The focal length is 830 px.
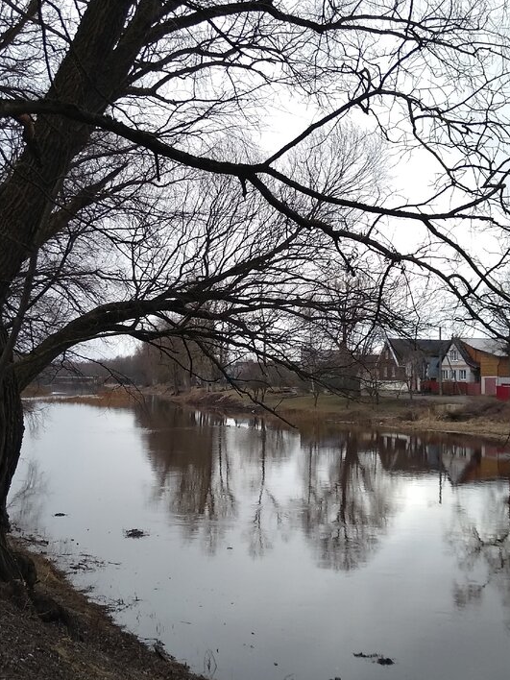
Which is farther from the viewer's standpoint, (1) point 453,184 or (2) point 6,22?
(2) point 6,22

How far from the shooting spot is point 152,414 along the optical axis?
52357 millimetres

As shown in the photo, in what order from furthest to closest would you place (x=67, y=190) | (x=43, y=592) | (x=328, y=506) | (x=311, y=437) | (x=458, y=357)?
(x=458, y=357) → (x=311, y=437) → (x=328, y=506) → (x=43, y=592) → (x=67, y=190)

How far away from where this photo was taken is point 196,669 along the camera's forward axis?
11210 millimetres

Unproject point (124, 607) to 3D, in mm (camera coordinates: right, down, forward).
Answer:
(-2153, 4397, 13670)

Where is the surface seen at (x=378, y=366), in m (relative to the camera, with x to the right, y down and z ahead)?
(1.23, 0.26, 8.45)

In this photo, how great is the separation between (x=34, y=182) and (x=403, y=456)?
100ft

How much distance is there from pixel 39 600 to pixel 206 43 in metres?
6.59

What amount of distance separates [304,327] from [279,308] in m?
0.34

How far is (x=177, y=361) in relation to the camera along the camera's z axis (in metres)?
8.57

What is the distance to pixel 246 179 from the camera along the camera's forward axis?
388 cm

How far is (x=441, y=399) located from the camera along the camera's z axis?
50776 millimetres

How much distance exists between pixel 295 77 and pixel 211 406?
40.3 metres

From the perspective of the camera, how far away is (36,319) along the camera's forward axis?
1122 centimetres

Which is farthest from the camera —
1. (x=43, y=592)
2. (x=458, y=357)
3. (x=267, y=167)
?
(x=458, y=357)

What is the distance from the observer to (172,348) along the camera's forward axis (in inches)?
389

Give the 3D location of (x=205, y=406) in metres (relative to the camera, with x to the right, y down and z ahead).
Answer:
(-3.11, 4.12, 51.54)

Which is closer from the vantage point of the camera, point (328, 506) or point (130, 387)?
point (130, 387)

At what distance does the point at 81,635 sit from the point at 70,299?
411cm

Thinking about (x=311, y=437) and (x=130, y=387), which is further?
(x=311, y=437)

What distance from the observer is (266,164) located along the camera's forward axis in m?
3.73

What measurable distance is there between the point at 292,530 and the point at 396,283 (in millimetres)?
15862

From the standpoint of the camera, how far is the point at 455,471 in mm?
30048
